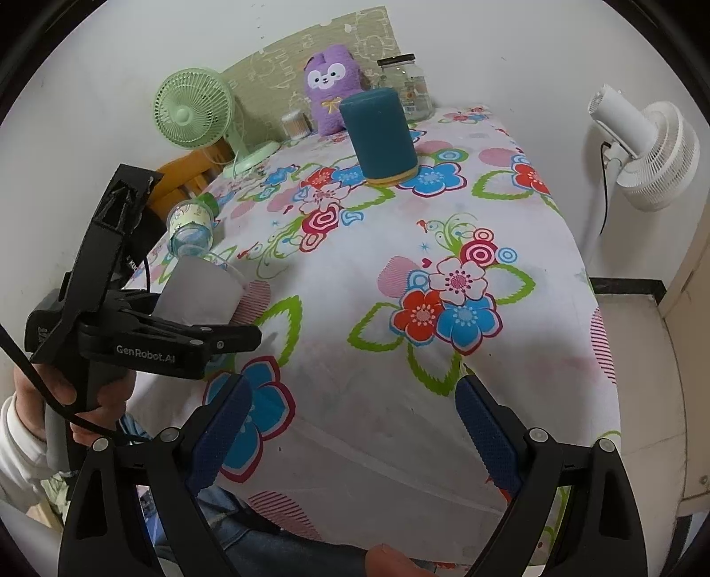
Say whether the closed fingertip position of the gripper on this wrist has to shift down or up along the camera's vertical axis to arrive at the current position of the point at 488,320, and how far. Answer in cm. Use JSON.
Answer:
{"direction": "up", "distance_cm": 2.6}

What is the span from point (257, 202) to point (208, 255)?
0.387 ft

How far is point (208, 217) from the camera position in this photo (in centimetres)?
33.8

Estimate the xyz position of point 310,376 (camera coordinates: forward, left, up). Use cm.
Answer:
(16.7, 2.7, -4.6)

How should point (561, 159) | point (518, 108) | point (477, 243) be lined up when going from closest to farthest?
point (477, 243) → point (518, 108) → point (561, 159)

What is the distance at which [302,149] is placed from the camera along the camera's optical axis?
1.674ft

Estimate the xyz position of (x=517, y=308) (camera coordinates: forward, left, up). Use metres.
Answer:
(0.146, -0.101, -0.003)

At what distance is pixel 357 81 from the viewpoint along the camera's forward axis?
17.39 inches

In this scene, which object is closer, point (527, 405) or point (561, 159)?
point (527, 405)

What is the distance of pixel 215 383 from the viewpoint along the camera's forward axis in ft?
0.615

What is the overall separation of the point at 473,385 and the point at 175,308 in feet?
0.648

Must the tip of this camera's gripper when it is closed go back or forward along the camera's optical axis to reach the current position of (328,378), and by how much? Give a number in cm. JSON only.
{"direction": "forward", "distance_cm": 3.3}

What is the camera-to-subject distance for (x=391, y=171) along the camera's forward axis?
27.1 centimetres

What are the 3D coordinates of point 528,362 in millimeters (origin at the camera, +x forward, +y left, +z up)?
(125, -96, -32)

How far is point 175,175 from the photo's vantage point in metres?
0.757

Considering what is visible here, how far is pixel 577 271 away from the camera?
0.473 feet

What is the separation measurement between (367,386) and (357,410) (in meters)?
0.015

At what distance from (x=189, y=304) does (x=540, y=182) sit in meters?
0.345

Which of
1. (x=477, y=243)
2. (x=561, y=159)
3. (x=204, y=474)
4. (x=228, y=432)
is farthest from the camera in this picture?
(x=561, y=159)

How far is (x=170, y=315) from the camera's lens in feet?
0.557

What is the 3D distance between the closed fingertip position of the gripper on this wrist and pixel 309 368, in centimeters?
5.1

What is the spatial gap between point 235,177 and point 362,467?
65.8 centimetres

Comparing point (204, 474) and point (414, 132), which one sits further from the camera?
point (414, 132)

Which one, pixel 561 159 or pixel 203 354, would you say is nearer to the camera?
pixel 203 354

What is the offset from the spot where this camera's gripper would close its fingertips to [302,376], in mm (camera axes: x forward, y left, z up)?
(40, 34, -10)

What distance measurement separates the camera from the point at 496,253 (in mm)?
178

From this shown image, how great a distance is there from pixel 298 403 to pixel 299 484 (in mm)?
50
